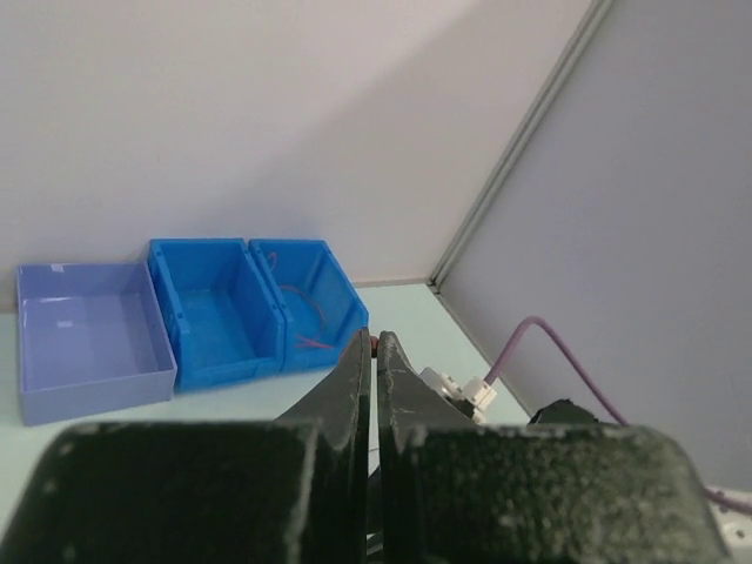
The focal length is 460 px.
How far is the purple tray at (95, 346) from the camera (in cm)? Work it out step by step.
Actual size ≈ 19.3 cm
Opposite edges: (21, 345), (169, 342)
Size in the image = √((169 − 21)² + (345 − 342)²) = 148 px
Distance = focal length × actual size ÷ size in the image = 460 × 19.3 ÷ 148 = 60.0 cm
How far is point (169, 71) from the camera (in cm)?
57.0
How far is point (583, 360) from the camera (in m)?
0.911
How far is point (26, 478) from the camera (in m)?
0.514
